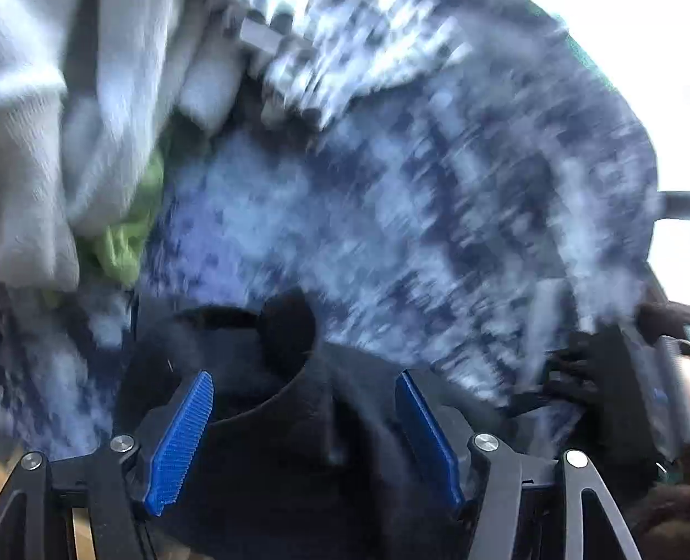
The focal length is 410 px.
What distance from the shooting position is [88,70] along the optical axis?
12.9 centimetres

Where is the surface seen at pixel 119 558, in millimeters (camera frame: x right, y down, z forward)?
(-32, 41, 38)

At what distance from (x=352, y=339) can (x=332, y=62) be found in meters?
0.158

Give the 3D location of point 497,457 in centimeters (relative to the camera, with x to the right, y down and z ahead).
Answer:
(3.1, 3.5, 6.6)

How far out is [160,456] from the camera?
6.4cm

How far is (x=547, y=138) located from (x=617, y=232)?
0.078 metres

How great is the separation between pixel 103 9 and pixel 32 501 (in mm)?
182

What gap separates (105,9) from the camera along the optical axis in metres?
0.114

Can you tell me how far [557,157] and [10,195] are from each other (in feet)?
0.938

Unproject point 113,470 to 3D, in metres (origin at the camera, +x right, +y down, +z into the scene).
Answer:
(-0.043, 0.036, 0.056)

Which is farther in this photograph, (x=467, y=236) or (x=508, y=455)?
(x=467, y=236)

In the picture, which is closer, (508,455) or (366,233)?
(508,455)

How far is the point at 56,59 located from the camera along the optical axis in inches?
4.43

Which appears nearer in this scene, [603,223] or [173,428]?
[173,428]

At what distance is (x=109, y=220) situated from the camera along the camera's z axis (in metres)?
0.169

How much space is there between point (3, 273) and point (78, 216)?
52mm

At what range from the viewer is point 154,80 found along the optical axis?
14.8cm

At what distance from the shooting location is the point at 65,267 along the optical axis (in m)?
0.162

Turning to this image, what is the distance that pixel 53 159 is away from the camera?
130 millimetres

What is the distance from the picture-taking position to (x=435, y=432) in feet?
0.258

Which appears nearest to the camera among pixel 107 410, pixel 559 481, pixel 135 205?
pixel 559 481

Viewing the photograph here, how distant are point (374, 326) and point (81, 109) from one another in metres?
0.195

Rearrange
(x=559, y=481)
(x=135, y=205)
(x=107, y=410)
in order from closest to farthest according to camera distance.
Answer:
(x=559, y=481)
(x=135, y=205)
(x=107, y=410)
